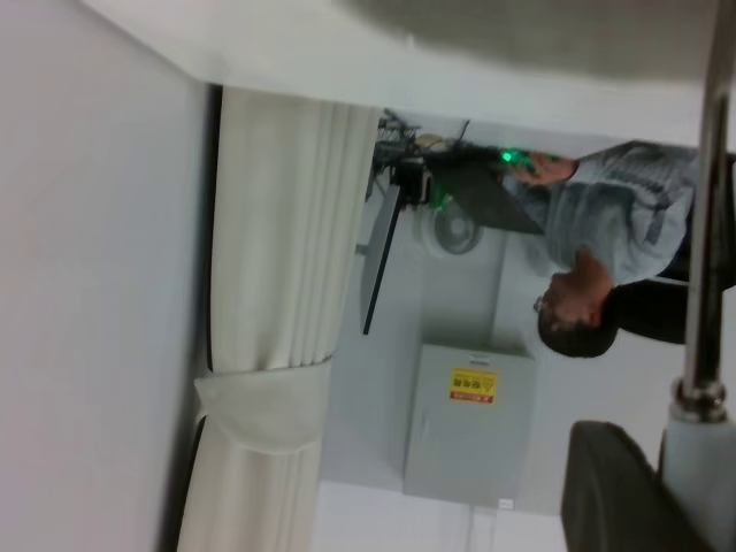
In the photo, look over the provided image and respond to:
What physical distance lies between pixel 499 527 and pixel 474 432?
0.472 m

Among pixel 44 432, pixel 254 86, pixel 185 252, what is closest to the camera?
pixel 44 432

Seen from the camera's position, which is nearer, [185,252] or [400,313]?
[185,252]

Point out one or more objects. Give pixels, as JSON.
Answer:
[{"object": "shaft", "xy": [704, 229]}]

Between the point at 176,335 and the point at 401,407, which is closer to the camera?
the point at 176,335

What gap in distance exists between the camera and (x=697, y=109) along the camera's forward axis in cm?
50.7

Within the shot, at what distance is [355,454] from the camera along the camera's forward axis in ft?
11.064

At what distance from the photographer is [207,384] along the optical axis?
0.892 meters

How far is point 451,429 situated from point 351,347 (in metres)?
0.609

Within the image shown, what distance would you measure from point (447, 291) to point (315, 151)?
2.551 meters

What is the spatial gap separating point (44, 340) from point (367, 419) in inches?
114.32

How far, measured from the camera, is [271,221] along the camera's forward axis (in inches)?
33.39

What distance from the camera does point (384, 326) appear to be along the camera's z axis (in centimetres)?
336.1

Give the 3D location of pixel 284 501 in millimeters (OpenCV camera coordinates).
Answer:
(-100, 284, 906)

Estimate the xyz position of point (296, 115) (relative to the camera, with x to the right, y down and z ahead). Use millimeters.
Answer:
(-78, -197, 829)

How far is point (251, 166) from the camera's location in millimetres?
836

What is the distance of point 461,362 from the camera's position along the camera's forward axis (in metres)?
3.301

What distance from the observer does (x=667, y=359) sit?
10.691 feet
